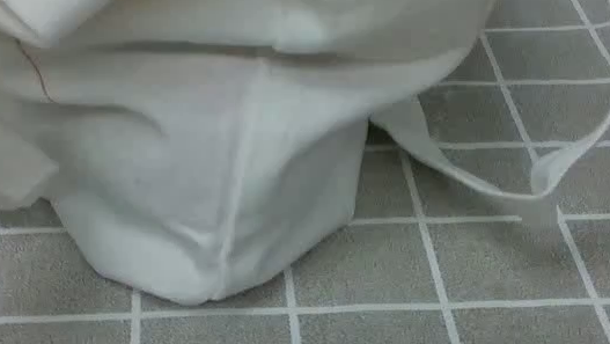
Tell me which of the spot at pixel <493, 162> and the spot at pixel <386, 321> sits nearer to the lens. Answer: spot at pixel <386, 321>
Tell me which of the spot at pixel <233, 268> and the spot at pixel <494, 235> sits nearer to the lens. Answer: spot at pixel <233, 268>
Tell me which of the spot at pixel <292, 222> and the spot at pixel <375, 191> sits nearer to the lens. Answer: spot at pixel <292, 222>
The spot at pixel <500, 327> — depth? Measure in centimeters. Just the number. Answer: 31.9
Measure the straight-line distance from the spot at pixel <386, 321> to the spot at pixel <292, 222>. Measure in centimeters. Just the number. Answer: 4.1
